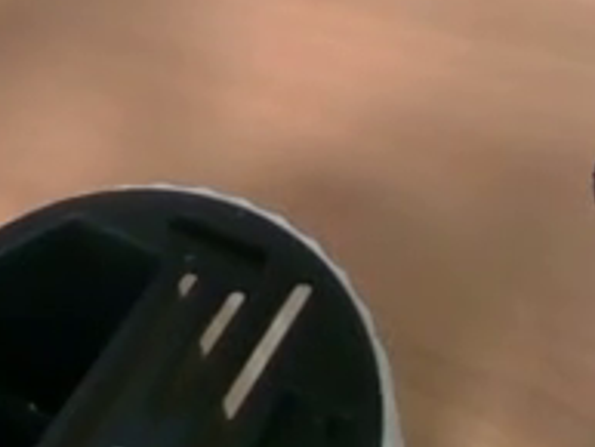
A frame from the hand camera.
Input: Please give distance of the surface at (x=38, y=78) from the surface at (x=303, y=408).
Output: approx. 0.464 meters
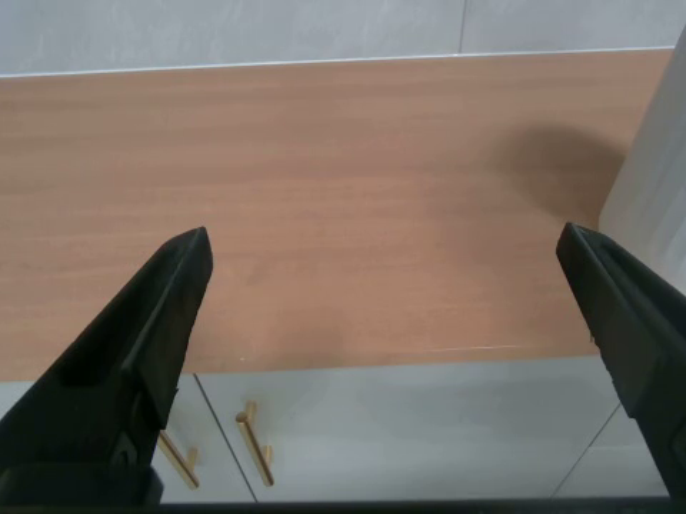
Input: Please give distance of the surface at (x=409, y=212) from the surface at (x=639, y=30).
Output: approx. 0.632 meters
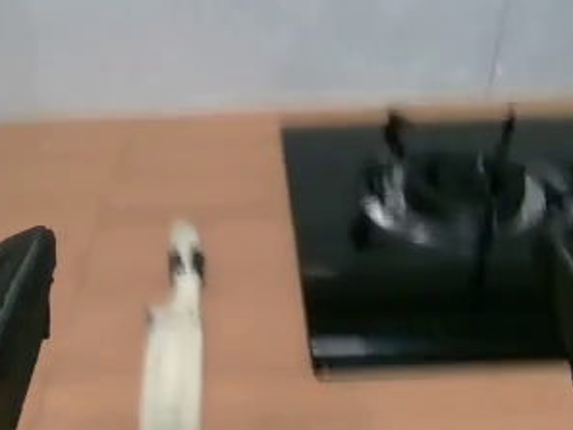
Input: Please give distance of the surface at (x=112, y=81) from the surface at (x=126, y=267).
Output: approx. 0.393 meters
